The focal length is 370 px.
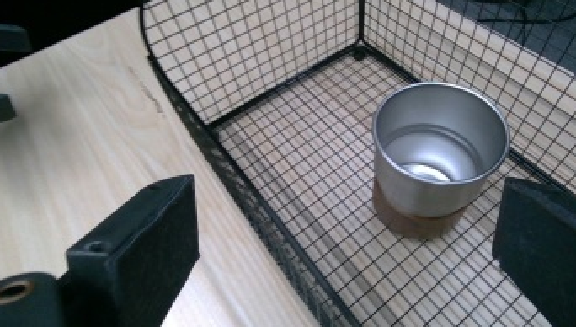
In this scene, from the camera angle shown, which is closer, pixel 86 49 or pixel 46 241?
pixel 46 241

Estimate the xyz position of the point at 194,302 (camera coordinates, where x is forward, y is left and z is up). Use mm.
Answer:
(265, 66, -100)

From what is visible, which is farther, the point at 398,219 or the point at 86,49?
the point at 86,49

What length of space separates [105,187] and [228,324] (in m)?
0.17

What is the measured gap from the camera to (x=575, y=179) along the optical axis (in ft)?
0.90

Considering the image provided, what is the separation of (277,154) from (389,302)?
15.4 cm

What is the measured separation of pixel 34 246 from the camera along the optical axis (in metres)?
0.31

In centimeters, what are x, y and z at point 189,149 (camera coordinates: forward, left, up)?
(34.7, 9.1, 1.3)

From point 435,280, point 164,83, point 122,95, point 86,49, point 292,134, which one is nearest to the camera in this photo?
point 435,280

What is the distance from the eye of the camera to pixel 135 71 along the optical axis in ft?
1.38

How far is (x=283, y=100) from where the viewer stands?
1.187 feet

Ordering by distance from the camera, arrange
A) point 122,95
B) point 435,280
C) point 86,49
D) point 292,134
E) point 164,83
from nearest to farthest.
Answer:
point 435,280, point 164,83, point 292,134, point 122,95, point 86,49

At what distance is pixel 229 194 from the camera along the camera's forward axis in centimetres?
30.8

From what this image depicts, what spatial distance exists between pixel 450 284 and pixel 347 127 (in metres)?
0.16

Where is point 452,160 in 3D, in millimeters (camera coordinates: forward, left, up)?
(259, -120, 2)

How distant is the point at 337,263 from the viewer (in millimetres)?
265

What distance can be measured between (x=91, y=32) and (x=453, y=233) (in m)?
0.48

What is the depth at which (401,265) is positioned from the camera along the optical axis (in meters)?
0.26

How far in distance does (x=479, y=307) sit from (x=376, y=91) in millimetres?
208

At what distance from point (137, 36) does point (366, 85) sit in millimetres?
291

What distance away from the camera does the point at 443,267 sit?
9.93 inches

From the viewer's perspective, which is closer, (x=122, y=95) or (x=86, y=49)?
(x=122, y=95)

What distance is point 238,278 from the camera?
271mm
